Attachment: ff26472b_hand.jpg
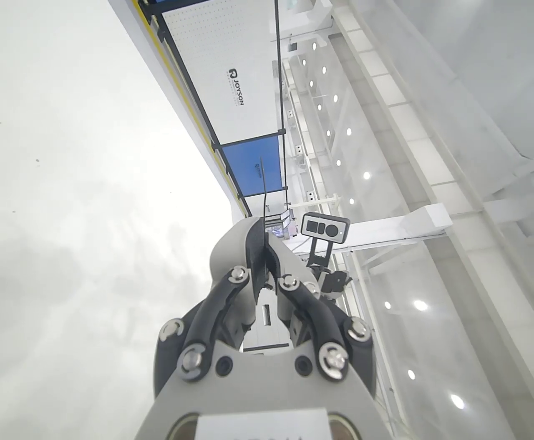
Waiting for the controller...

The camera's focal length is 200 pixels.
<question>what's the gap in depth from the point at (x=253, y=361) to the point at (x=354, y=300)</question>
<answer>I'd say 16.7 feet.</answer>
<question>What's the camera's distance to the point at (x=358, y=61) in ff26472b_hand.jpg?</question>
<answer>Around 13.9 feet.</answer>
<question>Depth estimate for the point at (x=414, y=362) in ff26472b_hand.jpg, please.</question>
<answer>Depth: 12.6 feet.</answer>
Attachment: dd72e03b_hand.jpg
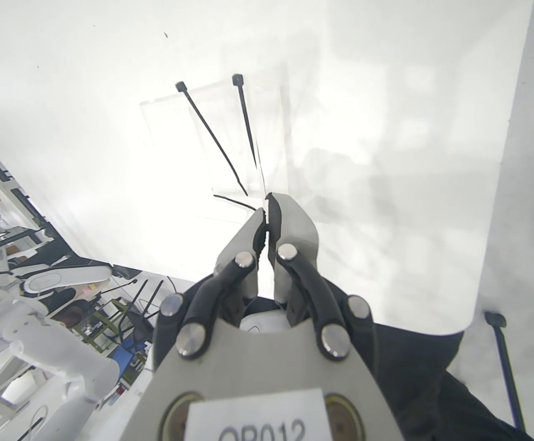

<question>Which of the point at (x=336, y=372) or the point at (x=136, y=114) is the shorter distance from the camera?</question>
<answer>The point at (x=336, y=372), I think.</answer>
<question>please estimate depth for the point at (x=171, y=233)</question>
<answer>Somewhere near 0.9 feet.</answer>
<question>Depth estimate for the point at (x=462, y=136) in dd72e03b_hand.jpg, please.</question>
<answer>I'd estimate 0.3 feet.</answer>
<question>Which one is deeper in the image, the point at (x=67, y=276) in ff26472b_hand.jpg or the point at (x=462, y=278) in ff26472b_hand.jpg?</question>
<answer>The point at (x=462, y=278) in ff26472b_hand.jpg, it's more distant.</answer>
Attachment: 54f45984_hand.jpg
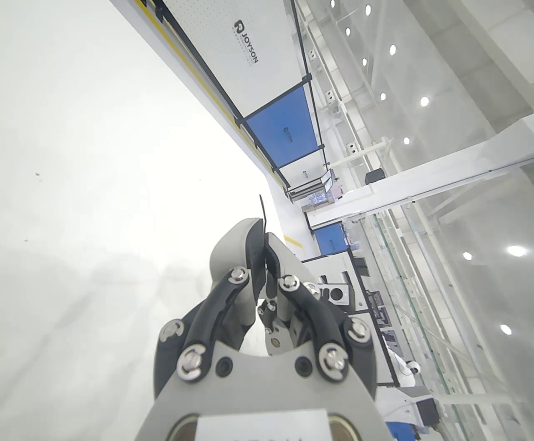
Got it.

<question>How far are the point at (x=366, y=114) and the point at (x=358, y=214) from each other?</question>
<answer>~8.8 feet</answer>
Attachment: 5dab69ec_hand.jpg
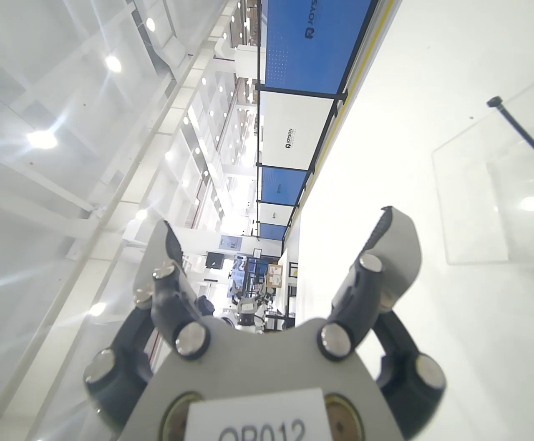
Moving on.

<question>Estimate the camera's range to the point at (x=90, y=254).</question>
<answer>Somewhere near 11.8 feet.</answer>
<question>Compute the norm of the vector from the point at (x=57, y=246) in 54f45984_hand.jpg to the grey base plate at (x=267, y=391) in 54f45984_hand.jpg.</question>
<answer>Best guess: 0.6 feet.</answer>
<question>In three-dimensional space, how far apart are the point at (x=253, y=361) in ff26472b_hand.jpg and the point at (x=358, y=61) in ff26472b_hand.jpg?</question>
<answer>approx 20.0 feet</answer>
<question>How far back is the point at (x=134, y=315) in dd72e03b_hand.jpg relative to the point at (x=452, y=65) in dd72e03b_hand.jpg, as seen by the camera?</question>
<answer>The gap is 7.0 feet.</answer>
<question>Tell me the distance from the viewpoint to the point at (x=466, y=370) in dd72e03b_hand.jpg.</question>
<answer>Approximately 3.4 feet.</answer>
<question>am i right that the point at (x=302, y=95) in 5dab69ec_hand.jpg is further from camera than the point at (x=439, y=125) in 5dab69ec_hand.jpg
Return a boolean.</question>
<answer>True</answer>
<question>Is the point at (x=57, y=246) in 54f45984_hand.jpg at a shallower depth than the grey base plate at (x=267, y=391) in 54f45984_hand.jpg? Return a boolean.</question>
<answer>False</answer>
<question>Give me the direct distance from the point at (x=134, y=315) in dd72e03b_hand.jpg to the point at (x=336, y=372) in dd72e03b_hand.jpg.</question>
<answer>roughly 9.7 feet</answer>
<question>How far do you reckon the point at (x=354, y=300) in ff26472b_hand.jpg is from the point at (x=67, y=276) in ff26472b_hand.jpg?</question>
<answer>Somewhere around 19.4 feet.</answer>
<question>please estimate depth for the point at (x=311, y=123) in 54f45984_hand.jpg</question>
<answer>About 8.7 feet from the camera.</answer>
